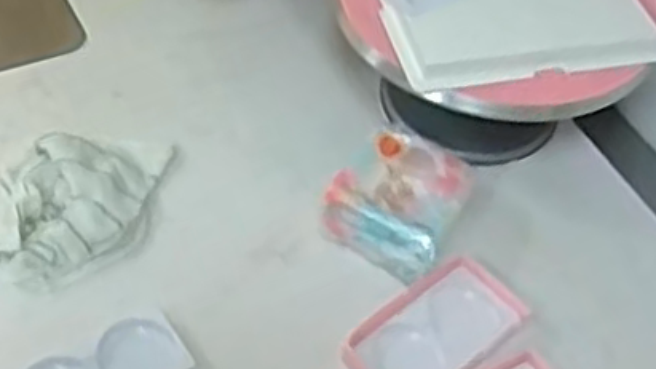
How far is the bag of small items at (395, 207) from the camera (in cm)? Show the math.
Endpoints: (431, 143), (362, 257)
Real span ~ 11.9 cm
Apparent span = sqrt((431 - 362)**2 + (257 - 143)**2) = 133 px
Focal length ~ 970 px
Distance = focal length * real span / apparent span = 970 * 11.9 / 133 = 86.8 cm
